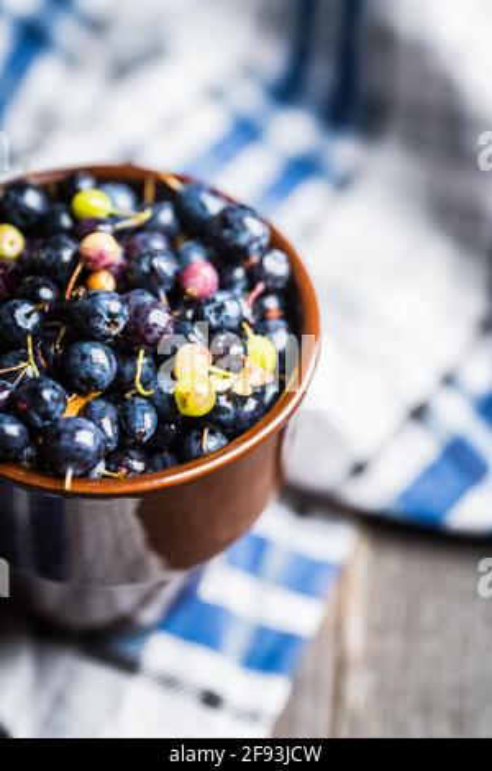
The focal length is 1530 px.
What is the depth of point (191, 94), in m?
0.423
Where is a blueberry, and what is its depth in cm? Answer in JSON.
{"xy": [238, 233], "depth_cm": 29.5}
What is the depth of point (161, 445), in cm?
28.0
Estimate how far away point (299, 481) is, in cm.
35.1
